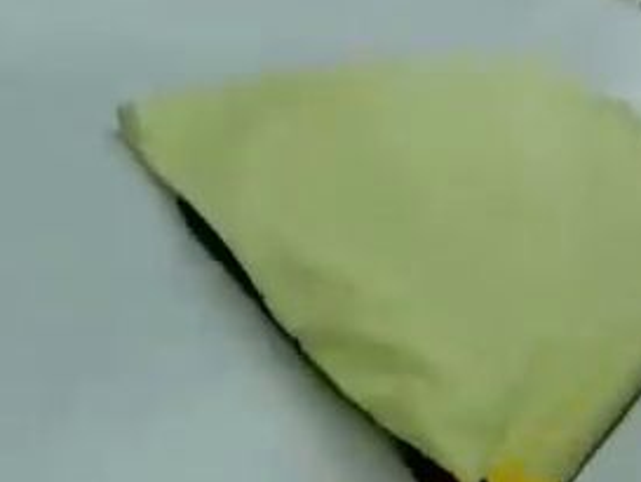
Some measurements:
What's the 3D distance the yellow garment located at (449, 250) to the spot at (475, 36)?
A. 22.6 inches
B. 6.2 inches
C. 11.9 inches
C
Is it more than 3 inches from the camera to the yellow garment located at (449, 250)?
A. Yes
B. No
A
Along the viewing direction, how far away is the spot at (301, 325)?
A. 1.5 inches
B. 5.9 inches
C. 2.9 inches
B
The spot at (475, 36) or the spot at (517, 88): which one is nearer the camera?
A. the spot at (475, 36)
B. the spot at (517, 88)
B
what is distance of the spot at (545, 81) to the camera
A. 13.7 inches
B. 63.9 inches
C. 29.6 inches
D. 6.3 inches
A
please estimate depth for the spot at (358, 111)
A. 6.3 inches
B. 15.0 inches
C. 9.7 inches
C
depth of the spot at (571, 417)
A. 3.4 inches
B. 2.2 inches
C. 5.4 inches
C
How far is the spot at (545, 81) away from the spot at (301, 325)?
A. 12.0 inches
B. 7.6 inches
A
